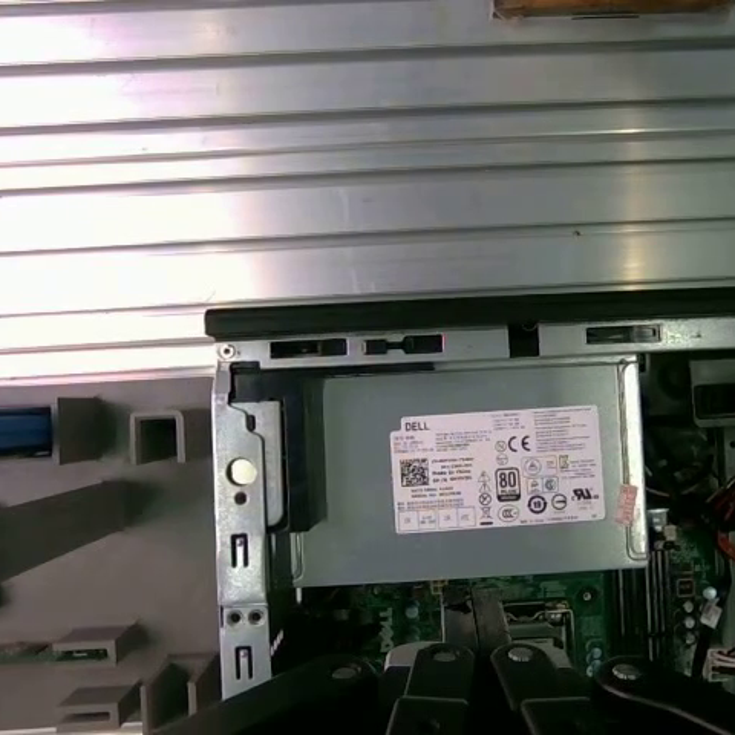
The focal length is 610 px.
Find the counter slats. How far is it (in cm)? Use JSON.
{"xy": [437, 153], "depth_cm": 38.6}
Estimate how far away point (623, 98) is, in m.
0.39
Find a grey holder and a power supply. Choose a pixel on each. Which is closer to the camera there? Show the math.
Grey holder: at (86, 522), depth: about 32.7 cm
Power supply: at (467, 476), depth: about 22.1 cm
Compare the depths: 22.1 < 32.7
Closer to the camera: power supply
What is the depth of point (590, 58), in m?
0.39
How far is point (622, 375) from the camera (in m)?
0.22
